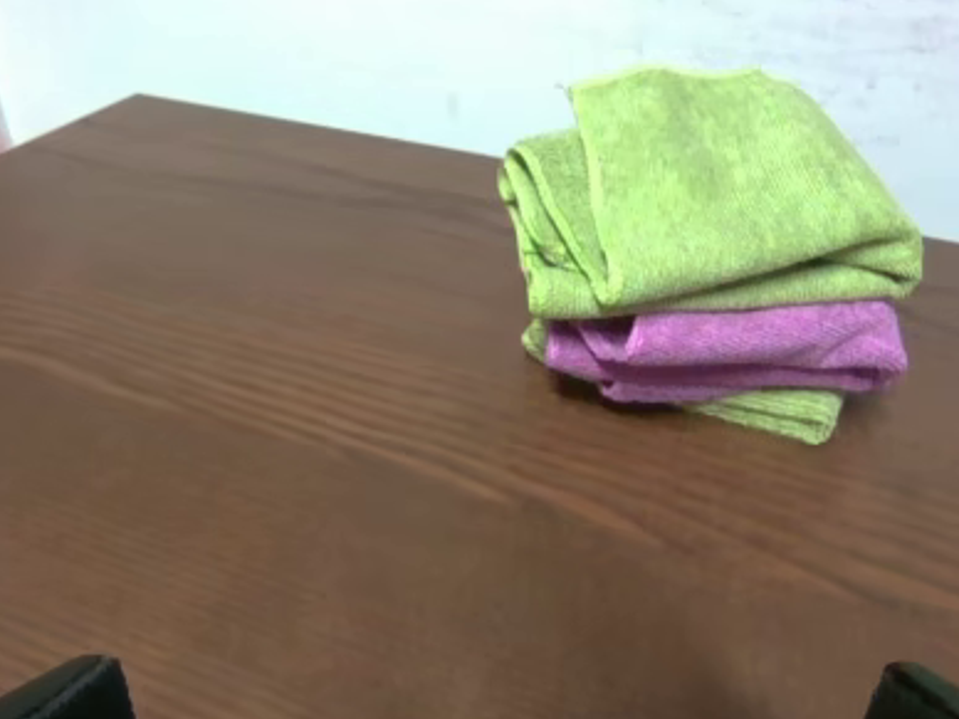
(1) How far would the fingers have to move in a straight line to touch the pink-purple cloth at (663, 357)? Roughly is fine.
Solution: Estimated at 245 millimeters.
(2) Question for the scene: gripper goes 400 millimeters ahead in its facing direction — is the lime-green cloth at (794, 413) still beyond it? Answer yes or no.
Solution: No.
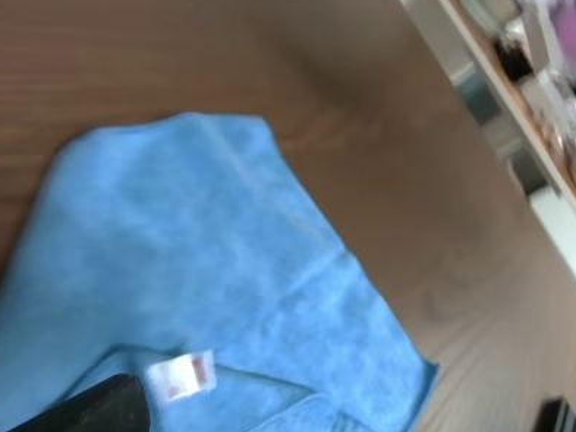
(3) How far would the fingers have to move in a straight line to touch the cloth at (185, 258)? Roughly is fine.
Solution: Estimated at 239 millimeters.
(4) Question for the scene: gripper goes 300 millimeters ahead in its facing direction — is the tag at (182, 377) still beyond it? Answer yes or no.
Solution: No.
